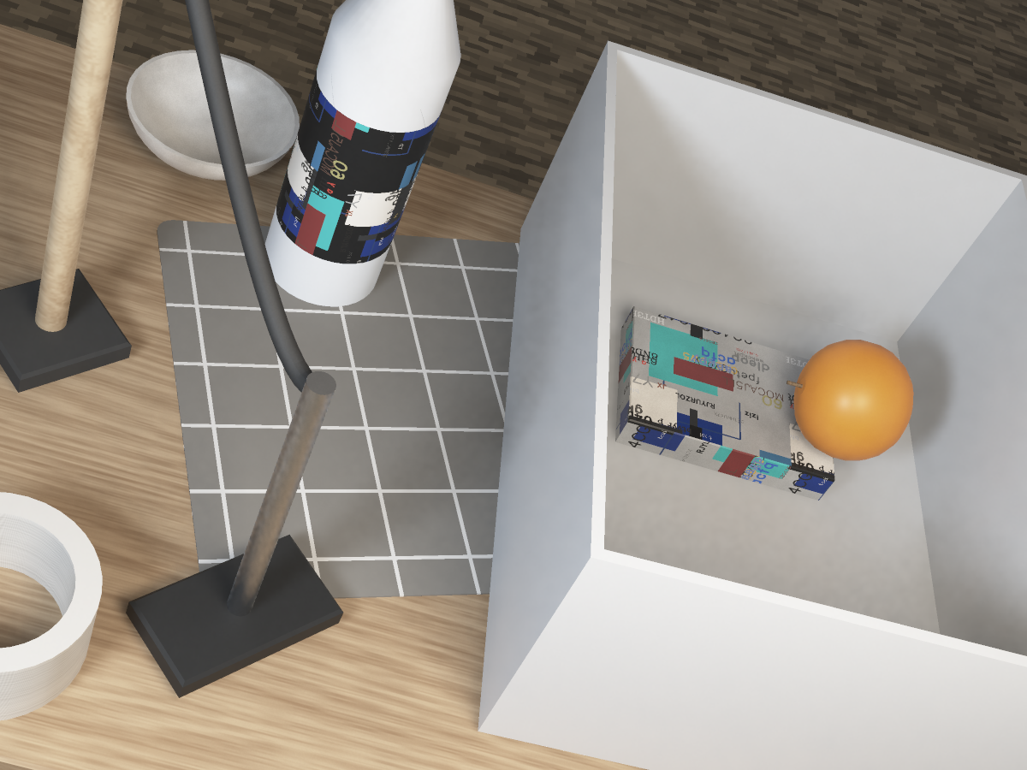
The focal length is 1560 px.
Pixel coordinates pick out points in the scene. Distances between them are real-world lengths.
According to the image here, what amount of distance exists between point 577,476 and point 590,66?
1.987 m

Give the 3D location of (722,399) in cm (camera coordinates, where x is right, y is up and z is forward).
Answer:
(13.6, -0.9, 101.4)

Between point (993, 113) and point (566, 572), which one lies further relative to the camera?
point (993, 113)

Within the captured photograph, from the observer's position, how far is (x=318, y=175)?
0.917m

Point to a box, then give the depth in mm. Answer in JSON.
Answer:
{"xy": [715, 404], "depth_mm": 1009}

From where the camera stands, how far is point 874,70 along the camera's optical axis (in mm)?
2956

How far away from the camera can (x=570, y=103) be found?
2576 mm

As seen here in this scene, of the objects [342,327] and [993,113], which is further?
[993,113]

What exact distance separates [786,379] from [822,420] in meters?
0.082

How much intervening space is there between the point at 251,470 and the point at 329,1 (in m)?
1.790

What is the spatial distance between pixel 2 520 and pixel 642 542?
1.234 feet

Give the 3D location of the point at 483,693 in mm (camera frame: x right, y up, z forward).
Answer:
(-16, -166, 838)

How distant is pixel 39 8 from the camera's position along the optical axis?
2.301 metres

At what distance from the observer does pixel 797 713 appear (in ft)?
2.615

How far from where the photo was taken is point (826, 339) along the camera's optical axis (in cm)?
112.6

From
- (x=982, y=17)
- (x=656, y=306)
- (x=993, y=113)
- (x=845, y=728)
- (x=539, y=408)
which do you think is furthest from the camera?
(x=982, y=17)

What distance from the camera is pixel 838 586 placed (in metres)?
0.976

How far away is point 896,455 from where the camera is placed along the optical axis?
3.513ft
